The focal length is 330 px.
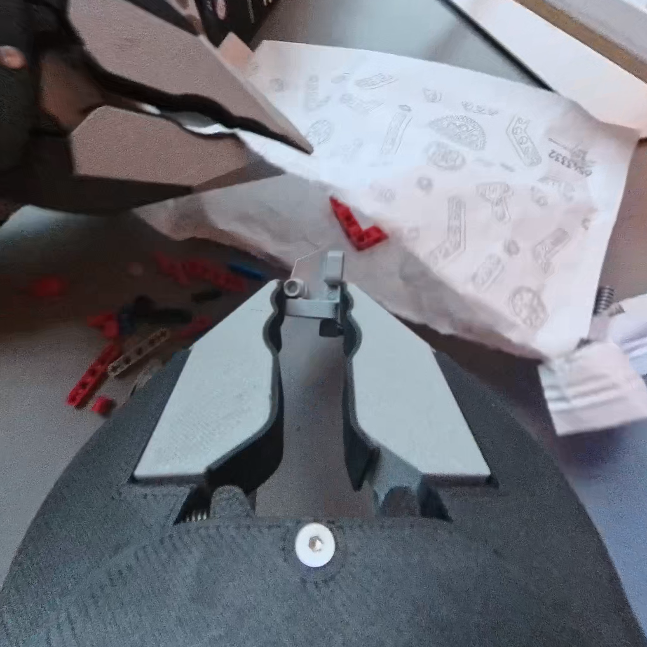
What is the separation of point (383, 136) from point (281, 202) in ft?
0.209

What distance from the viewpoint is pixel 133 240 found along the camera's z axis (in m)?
0.203

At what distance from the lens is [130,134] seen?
0.121 metres

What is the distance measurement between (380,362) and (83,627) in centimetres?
7.3

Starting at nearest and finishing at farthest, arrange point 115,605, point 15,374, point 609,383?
1. point 115,605
2. point 609,383
3. point 15,374

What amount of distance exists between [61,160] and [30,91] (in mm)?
20

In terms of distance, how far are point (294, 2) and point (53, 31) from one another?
0.220 meters

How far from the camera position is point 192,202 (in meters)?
0.195

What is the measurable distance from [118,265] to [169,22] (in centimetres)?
13.1

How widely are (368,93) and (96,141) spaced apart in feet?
0.452

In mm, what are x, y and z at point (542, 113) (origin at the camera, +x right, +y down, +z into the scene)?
(114, -110, 175)

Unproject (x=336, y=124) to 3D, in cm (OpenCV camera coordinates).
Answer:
(0.6, -10.5, 17.2)

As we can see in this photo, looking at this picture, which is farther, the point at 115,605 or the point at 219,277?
the point at 219,277

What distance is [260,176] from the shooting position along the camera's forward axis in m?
0.155

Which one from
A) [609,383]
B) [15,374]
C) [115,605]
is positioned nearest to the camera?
[115,605]

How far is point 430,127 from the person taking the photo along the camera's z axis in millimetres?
163

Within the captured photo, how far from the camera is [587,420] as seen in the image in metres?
0.135

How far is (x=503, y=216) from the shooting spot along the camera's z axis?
14.9 centimetres

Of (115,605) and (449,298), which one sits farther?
(449,298)

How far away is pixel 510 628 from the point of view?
0.044 metres

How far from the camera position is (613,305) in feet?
0.615

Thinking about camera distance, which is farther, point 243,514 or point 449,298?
point 449,298

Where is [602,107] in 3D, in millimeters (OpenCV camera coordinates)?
(180, -140, 217)
